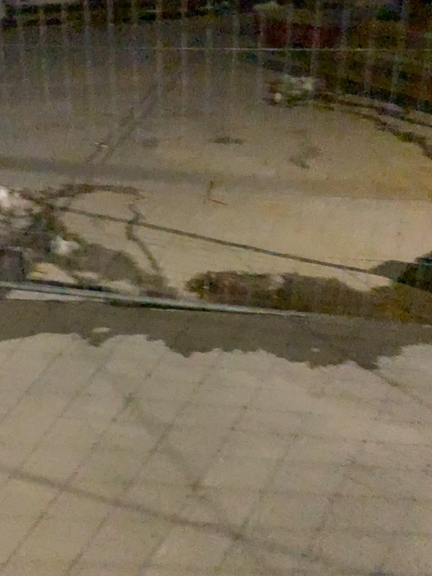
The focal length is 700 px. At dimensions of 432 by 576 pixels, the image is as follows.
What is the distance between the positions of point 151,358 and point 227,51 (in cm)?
131

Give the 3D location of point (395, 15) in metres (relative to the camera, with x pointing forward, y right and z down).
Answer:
(2.78, 0.69, -1.04)

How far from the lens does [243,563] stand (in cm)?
186

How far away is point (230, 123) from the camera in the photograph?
3134 millimetres

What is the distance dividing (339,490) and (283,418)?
1.38ft

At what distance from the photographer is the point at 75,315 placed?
337 cm

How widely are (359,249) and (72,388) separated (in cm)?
240

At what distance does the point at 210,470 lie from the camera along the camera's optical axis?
2.23 m

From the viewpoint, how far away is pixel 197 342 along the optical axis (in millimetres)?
3061

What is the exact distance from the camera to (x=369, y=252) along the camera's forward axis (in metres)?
4.46

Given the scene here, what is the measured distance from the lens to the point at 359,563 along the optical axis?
1859 mm

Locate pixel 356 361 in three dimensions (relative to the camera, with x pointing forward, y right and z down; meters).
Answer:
(2.87, 0.57, 0.30)

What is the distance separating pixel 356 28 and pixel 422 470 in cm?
170

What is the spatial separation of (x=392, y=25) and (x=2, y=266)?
2426 millimetres

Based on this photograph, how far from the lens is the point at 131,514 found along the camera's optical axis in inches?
80.6

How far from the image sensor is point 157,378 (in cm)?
277

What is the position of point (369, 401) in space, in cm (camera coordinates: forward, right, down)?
(260, 56, 42)

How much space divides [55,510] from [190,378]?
2.81ft
